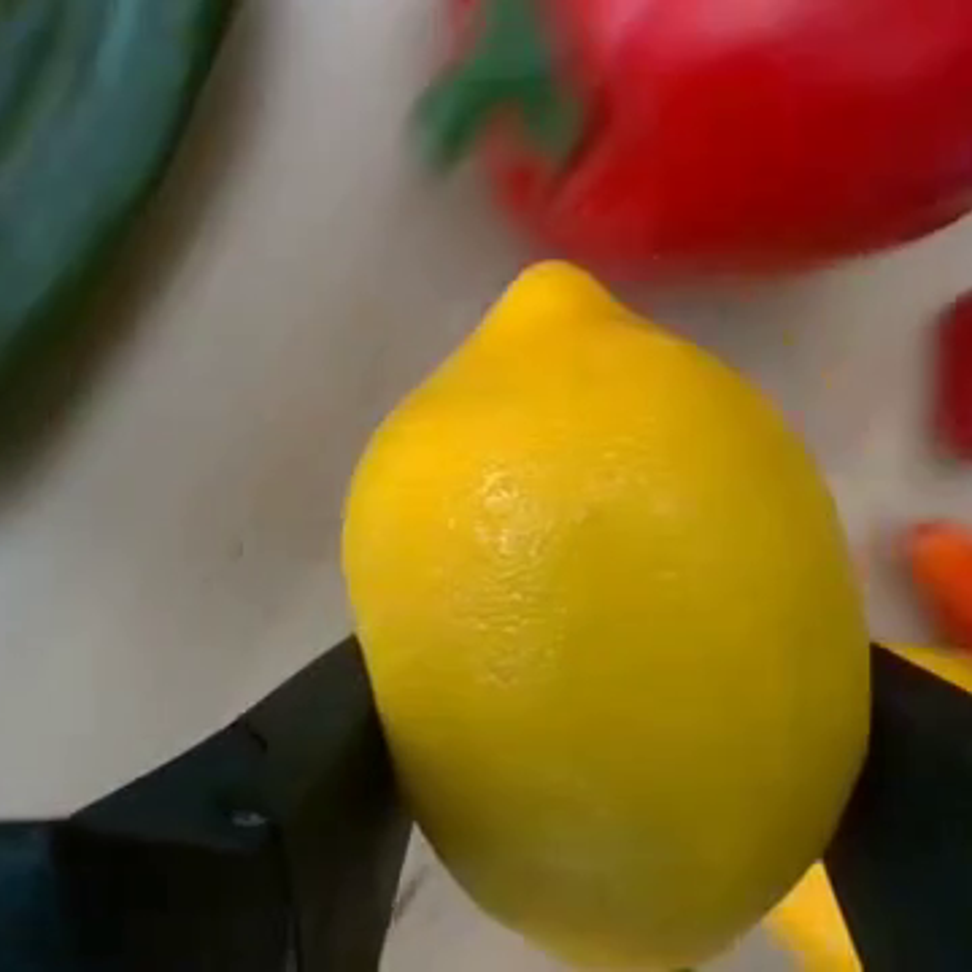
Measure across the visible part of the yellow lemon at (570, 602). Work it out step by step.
Actual size ≈ 5.6 cm
Opposite edges: (381, 428), (830, 841)
Size in pixels = √((830 − 381)² + (841 − 428)²) = 610 px
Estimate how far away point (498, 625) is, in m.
0.073
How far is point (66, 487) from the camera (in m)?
0.155
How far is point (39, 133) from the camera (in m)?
0.117
